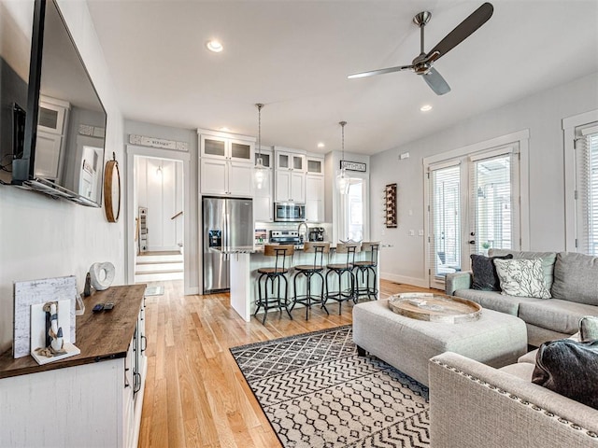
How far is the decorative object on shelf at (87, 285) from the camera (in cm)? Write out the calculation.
Edges: (89, 272), (85, 297)
Actual span: about 18.1 cm
Apparent span = sqrt((89 - 85)^2 + (297 - 272)^2) = 25 px
Focal length: about 280 px
Distance = focal length * actual span / apparent span = 280 * 18.1 / 25 = 202.7 cm
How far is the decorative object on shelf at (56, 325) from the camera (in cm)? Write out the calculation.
Edges: (56, 301), (56, 361)
Actual span: about 21.9 cm
Apparent span = 361 - 301 = 60 px
Distance = focal length * actual span / apparent span = 280 * 21.9 / 60 = 102.2 cm
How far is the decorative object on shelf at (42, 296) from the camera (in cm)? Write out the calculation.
Edges: (28, 280), (28, 355)
Actual span: about 27.1 cm
Apparent span = 355 - 280 = 75 px
Distance = focal length * actual span / apparent span = 280 * 27.1 / 75 = 101.2 cm
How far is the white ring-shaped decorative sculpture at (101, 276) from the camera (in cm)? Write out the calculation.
Edges: (101, 262), (101, 290)
Actual span: about 22.2 cm
Apparent span = 290 - 262 = 28 px
Distance = focal length * actual span / apparent span = 280 * 22.2 / 28 = 222.0 cm
